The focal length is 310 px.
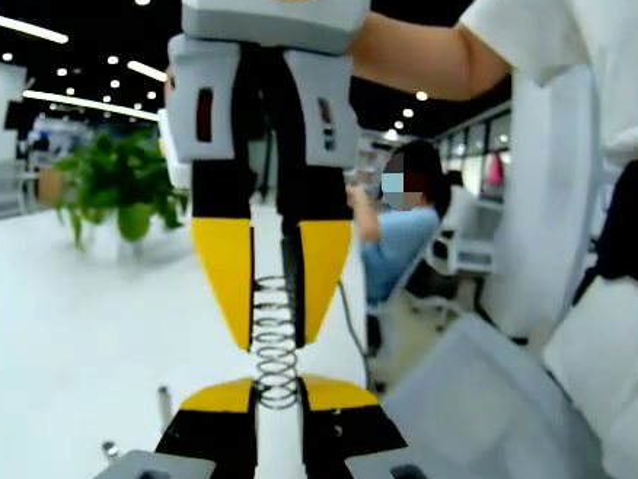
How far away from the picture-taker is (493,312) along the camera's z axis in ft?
7.030

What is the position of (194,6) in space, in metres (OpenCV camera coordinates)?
(-0.043, -0.089, 0.086)

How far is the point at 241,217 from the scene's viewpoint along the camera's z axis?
0.104 metres

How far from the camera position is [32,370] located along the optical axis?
212mm

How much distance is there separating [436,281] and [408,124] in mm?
4425

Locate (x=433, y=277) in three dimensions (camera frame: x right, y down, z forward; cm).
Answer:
(94.4, 30.7, 240.8)

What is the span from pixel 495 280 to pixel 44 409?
2623mm

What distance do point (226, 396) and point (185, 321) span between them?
0.398 metres

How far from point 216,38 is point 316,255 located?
0.101 metres

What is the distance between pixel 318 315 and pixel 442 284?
2.535m

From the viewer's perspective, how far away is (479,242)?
2115 millimetres

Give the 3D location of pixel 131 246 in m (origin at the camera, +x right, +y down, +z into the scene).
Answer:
(-0.428, 0.019, 0.620)

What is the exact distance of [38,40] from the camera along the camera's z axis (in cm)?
240.3

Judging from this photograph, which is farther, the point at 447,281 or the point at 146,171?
the point at 447,281

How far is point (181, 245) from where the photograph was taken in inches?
31.48

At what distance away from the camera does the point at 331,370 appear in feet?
1.269

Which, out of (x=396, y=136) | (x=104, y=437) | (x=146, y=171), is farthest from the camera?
(x=396, y=136)

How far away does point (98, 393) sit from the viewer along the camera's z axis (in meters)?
0.234

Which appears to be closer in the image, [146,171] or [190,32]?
[190,32]

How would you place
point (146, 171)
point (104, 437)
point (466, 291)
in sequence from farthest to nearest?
point (466, 291)
point (146, 171)
point (104, 437)

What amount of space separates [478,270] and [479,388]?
2.146 meters

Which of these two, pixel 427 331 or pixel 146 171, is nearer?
pixel 146 171

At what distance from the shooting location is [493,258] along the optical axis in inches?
83.72
